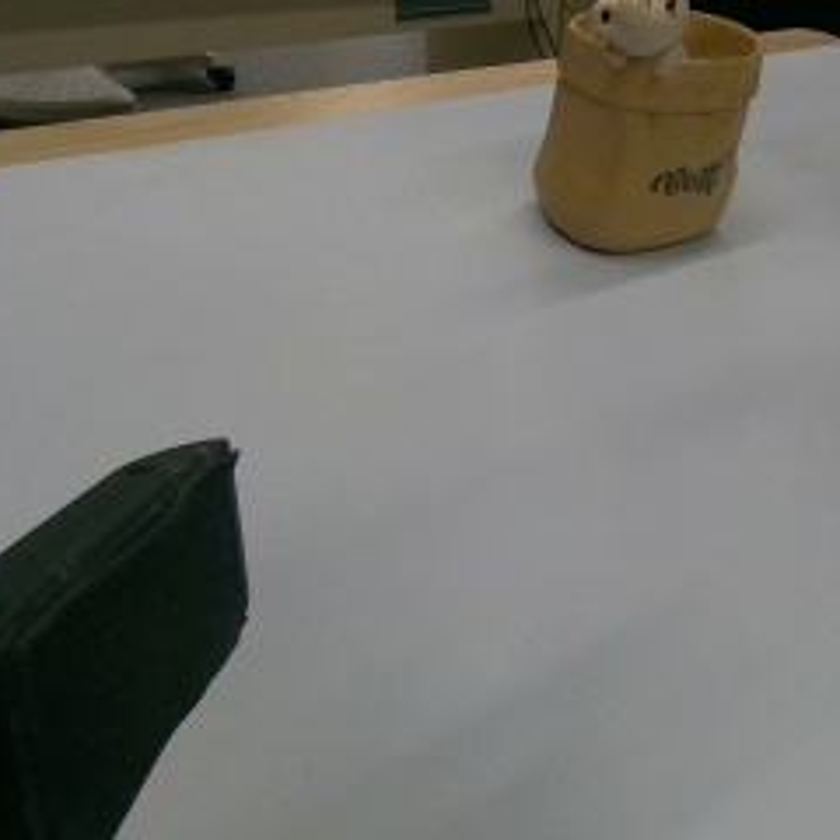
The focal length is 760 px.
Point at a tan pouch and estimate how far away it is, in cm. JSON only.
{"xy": [635, 166], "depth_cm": 28.8}
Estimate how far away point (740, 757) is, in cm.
16.3
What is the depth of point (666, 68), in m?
0.27
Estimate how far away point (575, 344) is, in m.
0.27
